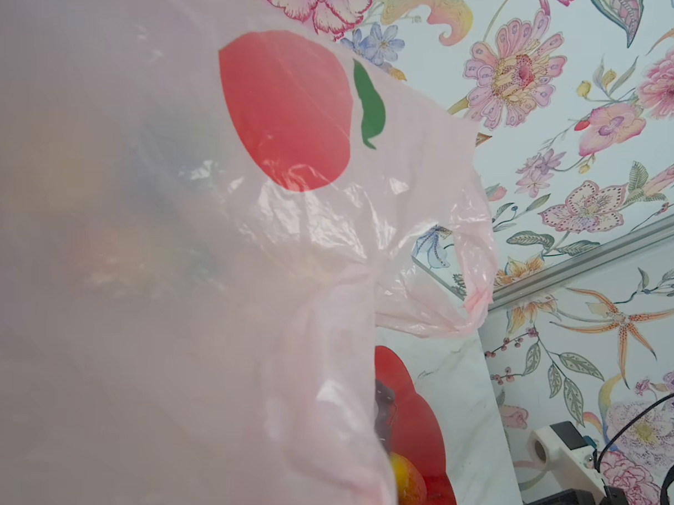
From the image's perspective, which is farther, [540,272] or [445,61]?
[540,272]

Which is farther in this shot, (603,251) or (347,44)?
(603,251)

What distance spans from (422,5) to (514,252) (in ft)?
1.764

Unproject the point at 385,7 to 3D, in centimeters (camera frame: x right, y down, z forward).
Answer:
(5.9, -26.6, 44.4)

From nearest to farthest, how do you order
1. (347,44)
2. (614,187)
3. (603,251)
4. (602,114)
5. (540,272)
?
(347,44), (602,114), (614,187), (603,251), (540,272)

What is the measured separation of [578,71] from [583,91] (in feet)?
0.120

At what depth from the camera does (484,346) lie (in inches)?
35.42

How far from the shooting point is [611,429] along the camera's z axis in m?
0.661

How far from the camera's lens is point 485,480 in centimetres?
57.5

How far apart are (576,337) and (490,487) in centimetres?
37.8

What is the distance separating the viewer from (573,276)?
81.2 cm

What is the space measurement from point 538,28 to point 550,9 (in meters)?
0.021

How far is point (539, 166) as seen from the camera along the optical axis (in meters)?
0.628

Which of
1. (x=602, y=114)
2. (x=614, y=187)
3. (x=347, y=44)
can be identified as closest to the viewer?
(x=347, y=44)

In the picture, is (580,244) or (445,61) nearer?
(445,61)

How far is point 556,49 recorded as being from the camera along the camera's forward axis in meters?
0.482

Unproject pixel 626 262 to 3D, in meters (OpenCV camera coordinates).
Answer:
(0.624, 0.021, 0.757)

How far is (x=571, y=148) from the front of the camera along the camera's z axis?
60.2cm

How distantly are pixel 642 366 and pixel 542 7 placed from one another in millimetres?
630

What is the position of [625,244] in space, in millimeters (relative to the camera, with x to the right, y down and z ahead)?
(617, -16, 754)

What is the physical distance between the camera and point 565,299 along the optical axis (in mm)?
812

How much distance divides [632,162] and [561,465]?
1.758ft

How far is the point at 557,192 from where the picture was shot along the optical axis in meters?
0.671
